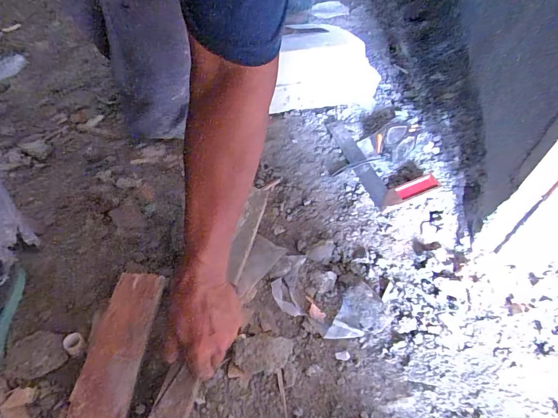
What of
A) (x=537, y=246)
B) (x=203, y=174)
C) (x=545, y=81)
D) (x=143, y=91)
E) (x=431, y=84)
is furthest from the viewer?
(x=431, y=84)

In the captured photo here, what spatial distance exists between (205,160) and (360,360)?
1.193ft

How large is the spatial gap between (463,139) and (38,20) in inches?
50.01

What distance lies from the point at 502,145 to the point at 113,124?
0.833 metres

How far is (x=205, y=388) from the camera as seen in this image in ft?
1.602

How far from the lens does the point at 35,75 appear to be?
103.2 cm

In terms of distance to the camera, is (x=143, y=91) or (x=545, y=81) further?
(x=143, y=91)

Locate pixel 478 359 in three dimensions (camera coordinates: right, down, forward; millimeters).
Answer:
(283, 214, 525)

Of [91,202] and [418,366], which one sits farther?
[91,202]

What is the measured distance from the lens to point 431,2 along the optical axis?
1295 millimetres

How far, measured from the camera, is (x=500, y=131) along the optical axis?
68.9cm

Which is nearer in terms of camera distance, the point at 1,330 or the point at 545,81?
the point at 1,330

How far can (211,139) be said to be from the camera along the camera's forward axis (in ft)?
1.208

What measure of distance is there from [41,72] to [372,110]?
0.919 meters

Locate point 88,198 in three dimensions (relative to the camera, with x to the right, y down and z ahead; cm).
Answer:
(-37.2, -2.1, 72.5)

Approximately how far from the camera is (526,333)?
0.552 m

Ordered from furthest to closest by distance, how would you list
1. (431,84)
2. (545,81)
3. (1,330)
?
(431,84) > (545,81) > (1,330)

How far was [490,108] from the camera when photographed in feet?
2.536

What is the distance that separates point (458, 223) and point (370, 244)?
0.599 feet

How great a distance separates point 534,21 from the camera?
88.1cm

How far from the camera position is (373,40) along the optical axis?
1.300 meters

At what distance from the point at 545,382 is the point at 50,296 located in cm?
71.7

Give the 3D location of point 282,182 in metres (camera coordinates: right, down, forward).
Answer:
(0.007, -0.057, 0.791)
